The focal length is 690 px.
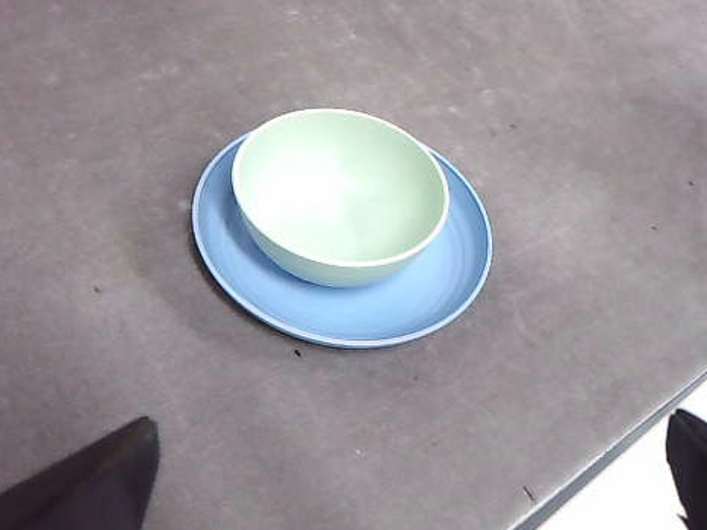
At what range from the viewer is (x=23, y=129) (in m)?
0.499

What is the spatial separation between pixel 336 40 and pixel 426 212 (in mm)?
245

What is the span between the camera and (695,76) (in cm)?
70.2

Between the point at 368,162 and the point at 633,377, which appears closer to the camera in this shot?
the point at 633,377

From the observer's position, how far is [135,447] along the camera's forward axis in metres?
0.117

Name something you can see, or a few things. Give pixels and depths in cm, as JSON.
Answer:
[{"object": "bowl", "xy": [338, 194], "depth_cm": 50.2}]

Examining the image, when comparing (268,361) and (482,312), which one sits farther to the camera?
(482,312)

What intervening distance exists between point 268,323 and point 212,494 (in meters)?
0.104

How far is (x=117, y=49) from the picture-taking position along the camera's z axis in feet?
1.871

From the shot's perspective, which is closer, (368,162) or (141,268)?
(141,268)

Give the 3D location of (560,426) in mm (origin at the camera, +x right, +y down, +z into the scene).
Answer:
(129, 101, 418)

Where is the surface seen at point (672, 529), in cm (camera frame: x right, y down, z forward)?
(18.7, 15.5, 39.0)

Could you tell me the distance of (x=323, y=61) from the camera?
60.7 centimetres

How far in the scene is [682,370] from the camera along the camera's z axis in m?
0.459

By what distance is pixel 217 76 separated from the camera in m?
0.570

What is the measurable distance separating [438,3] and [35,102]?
39.3 centimetres

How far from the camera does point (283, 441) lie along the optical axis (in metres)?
0.386

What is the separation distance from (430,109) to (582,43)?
227 millimetres
